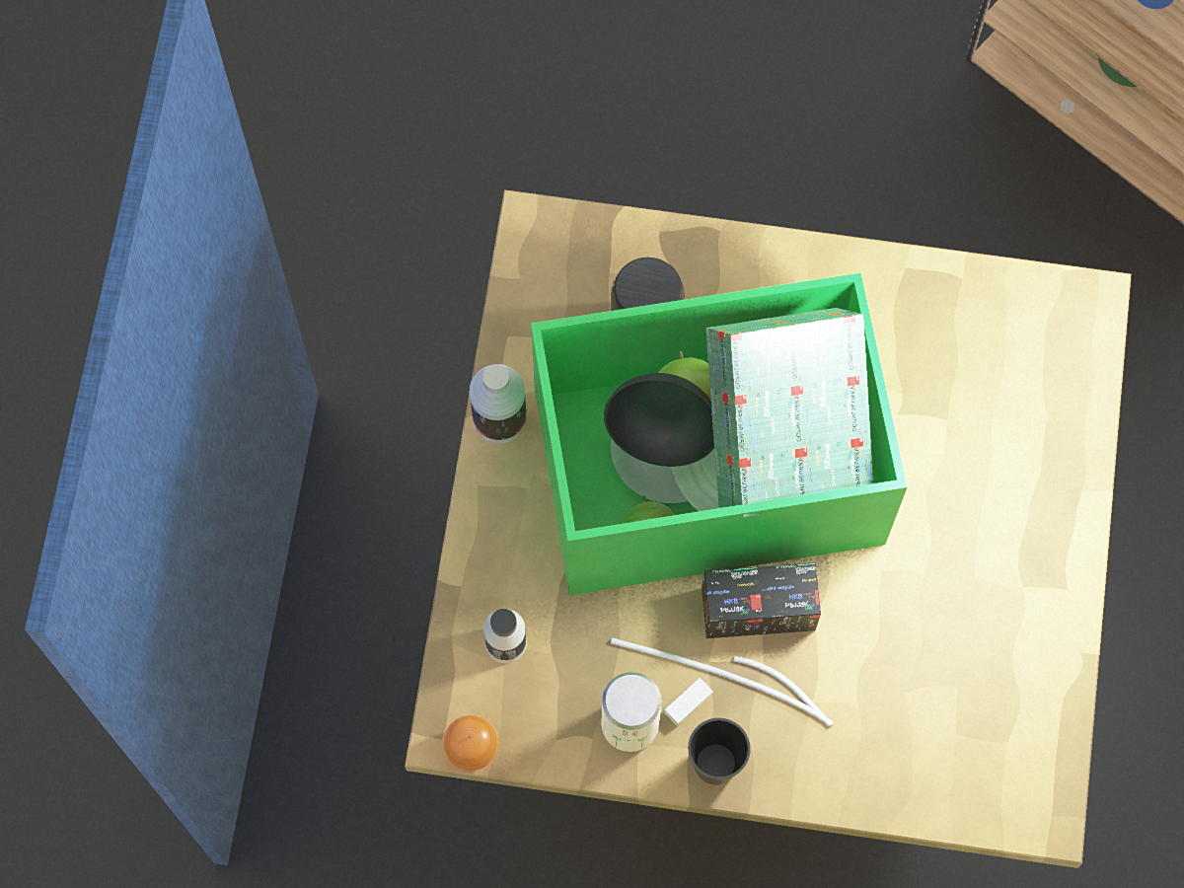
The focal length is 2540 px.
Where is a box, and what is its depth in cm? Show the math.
Location: (761, 600)
Endpoints: (703, 604), (818, 596)
Size in pixels = sqrt((818 - 703)**2 + (604 - 596)**2) = 115 px
Physical size ~ 13.1 cm
Depth = focal length * physical size / size in pixels = 2540 * 13.1 / 115 = 289.3 cm
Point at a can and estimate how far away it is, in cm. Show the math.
Location: (630, 711)
Endpoints: (602, 711), (659, 711)
Size in pixels = 659 - 602 = 57 px
Physical size ~ 6.4 cm
Depth = focal length * physical size / size in pixels = 2540 * 6.4 / 57 = 285.2 cm
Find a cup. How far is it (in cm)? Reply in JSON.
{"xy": [718, 750], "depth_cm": 292.7}
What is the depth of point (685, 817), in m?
3.81
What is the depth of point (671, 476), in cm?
303.3
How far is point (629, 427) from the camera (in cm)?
290.7
